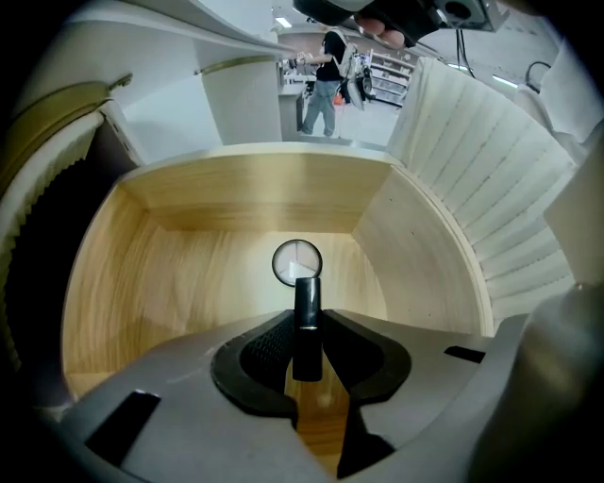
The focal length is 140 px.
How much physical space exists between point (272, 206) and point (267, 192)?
0.017 meters

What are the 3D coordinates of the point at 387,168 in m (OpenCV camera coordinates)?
(0.060, -0.054, 0.090)

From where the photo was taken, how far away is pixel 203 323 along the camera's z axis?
0.117m

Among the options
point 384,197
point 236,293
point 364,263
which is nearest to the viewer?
point 384,197

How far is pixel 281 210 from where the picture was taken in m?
0.139

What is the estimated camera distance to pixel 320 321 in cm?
10.2

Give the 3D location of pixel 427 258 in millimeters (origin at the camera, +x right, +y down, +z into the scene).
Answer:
(86, 13, 82)

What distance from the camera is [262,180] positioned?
106 millimetres

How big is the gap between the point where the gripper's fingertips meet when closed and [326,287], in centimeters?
3.6

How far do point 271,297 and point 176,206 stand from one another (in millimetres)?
145

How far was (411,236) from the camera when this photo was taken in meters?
0.093

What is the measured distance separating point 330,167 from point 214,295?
0.536ft

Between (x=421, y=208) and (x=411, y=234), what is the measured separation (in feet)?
0.070

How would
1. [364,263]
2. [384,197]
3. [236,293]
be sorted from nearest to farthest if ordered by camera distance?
[384,197]
[236,293]
[364,263]

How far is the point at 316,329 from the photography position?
0.327 feet

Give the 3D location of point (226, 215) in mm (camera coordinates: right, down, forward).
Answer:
(-87, -28, 143)

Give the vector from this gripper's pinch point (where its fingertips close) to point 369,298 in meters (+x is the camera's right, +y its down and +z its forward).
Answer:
(0.060, 0.008, 0.029)

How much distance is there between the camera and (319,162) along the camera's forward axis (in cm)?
9.2

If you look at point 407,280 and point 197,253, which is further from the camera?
point 197,253

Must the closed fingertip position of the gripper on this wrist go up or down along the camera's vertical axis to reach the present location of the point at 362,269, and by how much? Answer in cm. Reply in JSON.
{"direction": "up", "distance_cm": 2.1}

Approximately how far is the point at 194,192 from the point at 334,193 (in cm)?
12.9

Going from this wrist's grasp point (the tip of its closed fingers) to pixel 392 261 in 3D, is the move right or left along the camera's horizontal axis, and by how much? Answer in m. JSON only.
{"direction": "right", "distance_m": 0.073}

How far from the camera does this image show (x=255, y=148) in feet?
0.285

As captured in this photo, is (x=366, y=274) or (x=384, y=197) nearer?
(x=384, y=197)

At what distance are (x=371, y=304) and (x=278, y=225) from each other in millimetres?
134

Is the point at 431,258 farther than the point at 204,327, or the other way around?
the point at 204,327

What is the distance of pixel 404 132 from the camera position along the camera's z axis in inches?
2.88
